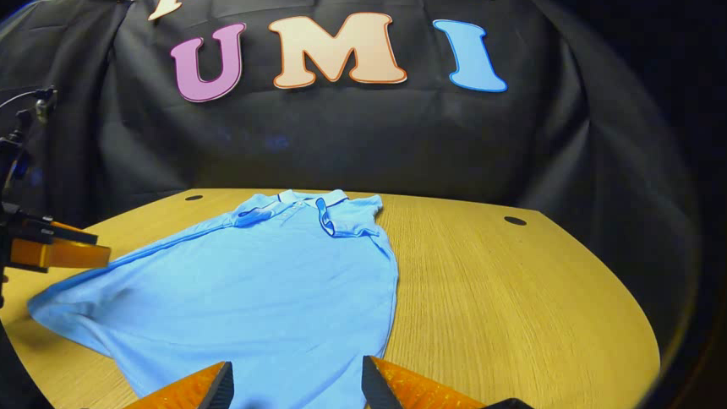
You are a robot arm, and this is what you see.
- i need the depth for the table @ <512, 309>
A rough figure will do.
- 0.24 metres
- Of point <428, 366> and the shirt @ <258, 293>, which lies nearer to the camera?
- point <428, 366>
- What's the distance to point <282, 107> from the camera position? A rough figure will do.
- 0.71 metres
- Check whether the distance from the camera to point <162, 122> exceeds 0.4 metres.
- yes
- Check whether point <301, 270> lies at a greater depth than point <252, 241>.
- no
